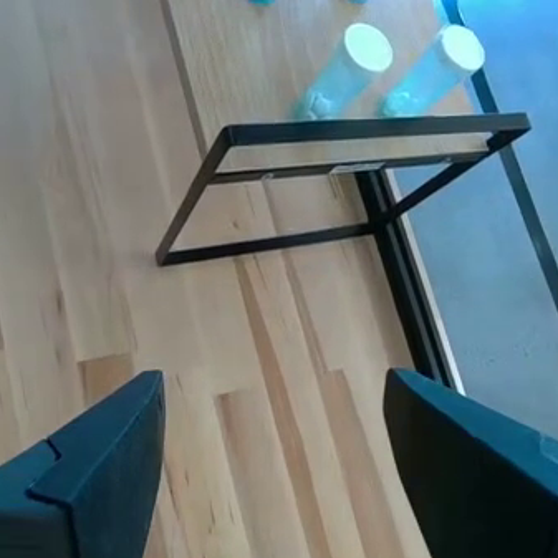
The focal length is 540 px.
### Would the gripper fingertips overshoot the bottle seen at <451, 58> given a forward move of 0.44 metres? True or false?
True.

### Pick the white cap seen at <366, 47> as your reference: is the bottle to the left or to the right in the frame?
right

